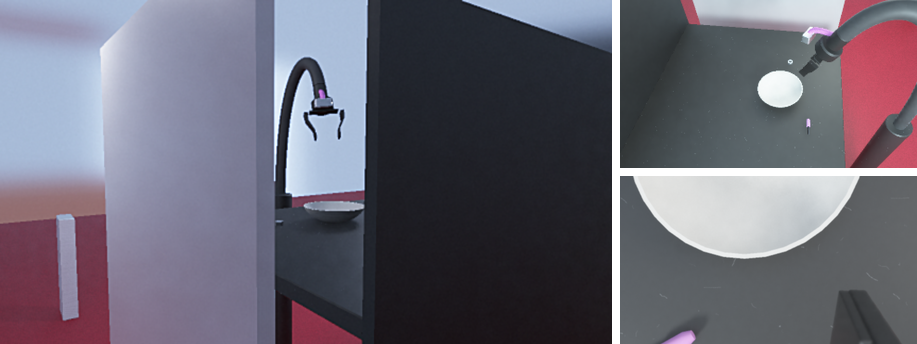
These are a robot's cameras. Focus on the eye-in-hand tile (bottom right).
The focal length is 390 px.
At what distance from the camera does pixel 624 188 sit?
30.9 centimetres

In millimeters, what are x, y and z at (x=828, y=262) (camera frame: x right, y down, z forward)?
(47, 2, 312)

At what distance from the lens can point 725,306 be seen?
1.023ft

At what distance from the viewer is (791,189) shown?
306mm

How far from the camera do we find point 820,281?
0.31 metres

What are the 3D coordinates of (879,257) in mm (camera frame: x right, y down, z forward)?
(87, -2, 312)

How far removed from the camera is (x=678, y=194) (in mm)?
295

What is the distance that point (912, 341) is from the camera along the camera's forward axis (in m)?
0.31

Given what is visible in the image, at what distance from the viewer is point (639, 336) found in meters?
0.31

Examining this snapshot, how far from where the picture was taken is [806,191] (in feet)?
0.99

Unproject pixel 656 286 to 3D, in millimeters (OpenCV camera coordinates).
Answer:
(-92, 22, 311)

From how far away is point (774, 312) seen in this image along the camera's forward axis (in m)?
0.31
